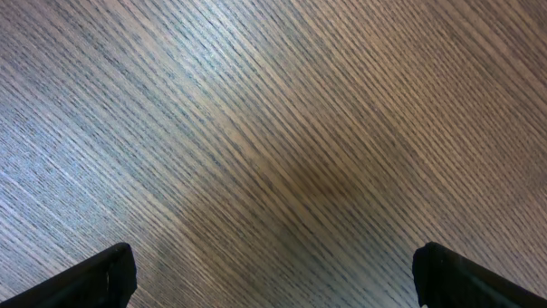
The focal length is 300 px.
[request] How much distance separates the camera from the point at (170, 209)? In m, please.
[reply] Approx. 0.122 metres.
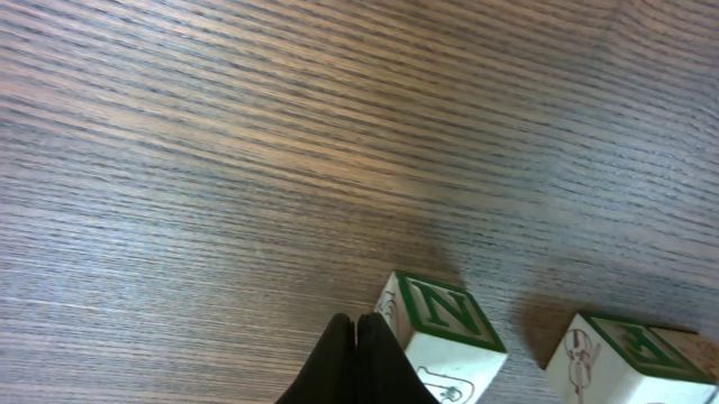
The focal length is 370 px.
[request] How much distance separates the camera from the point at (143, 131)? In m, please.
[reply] Approx. 0.096 metres.
